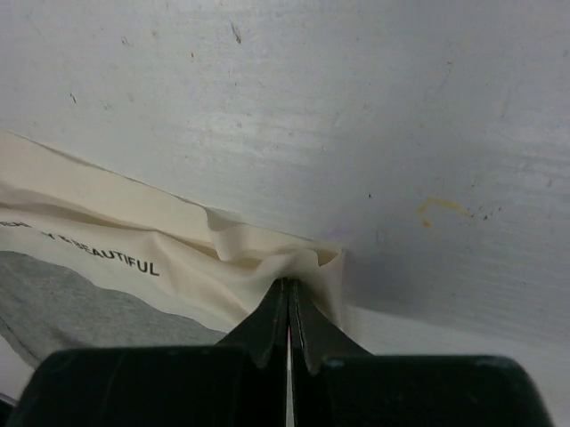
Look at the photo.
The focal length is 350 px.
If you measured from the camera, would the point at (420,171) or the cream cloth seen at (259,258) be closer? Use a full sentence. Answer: The point at (420,171) and the cream cloth seen at (259,258) differ in depth, and the closer of them is the point at (420,171).
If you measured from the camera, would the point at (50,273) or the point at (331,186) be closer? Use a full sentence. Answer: The point at (50,273) and the point at (331,186) differ in depth, and the closer of them is the point at (331,186).
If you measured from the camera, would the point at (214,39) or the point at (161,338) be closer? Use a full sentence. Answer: The point at (214,39) and the point at (161,338) differ in depth, and the closer of them is the point at (214,39).
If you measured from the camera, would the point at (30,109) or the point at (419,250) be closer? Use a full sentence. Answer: The point at (30,109) and the point at (419,250) differ in depth, and the closer of them is the point at (419,250).
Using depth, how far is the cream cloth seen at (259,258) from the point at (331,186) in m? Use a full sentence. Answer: A string stretched from the cream cloth seen at (259,258) to the point at (331,186) would measure 0.047 meters.
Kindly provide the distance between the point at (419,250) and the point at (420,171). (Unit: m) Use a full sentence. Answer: The point at (419,250) and the point at (420,171) sit about 0.030 meters from each other.
